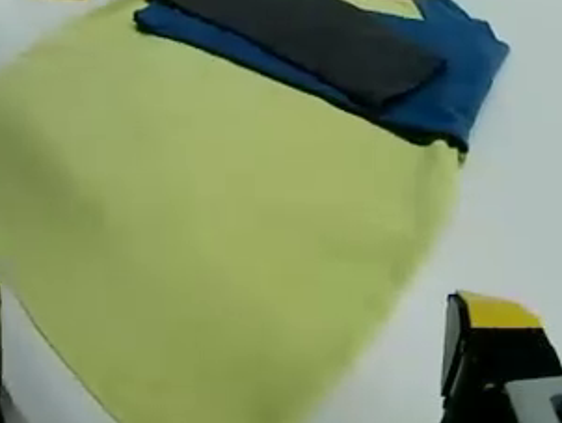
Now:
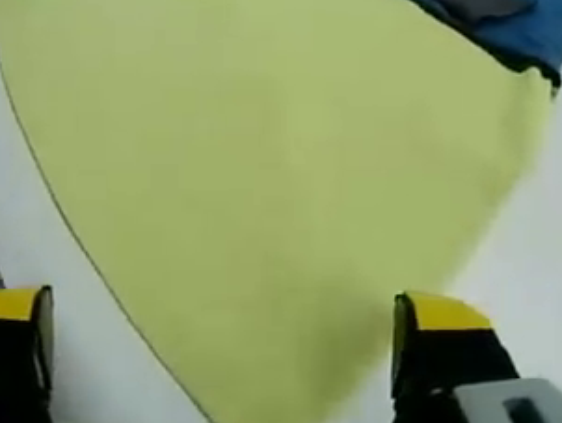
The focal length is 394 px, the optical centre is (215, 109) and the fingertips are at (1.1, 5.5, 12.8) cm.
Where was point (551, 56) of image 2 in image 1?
[459, 125]
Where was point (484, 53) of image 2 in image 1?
[390, 134]
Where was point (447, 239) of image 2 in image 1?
[356, 317]
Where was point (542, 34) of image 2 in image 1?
[451, 99]
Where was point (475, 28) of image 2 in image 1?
[380, 113]
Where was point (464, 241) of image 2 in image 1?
[372, 317]
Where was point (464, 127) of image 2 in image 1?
[367, 215]
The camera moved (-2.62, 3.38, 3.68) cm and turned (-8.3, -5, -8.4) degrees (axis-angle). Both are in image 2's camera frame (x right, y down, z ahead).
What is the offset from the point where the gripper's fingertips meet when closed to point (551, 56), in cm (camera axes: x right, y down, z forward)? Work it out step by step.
Same point in image 1: (459, 125)
Lens distortion: too large to triangulate
Estimated depth ≈ 17.4 cm
Right of the camera ≈ 20.5 cm
Down from the camera ≈ -3.2 cm
From the fingertips = (right, down, depth) - fingertips = (20.5, -3.2, 17.4) - (1.1, 5.5, 12.8) = (19.4, -8.7, 4.6) cm
Between the fingers? no
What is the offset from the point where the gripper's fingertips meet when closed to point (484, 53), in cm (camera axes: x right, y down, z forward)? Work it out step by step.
Same point in image 1: (390, 134)
Lens distortion: too large to triangulate
Estimated depth ≈ 19.2 cm
Right of the camera ≈ 15.9 cm
Down from the camera ≈ -3.3 cm
From the fingertips = (right, down, depth) - fingertips = (15.9, -3.3, 19.2) - (1.1, 5.5, 12.8) = (14.8, -8.8, 6.4) cm
Between the fingers? no
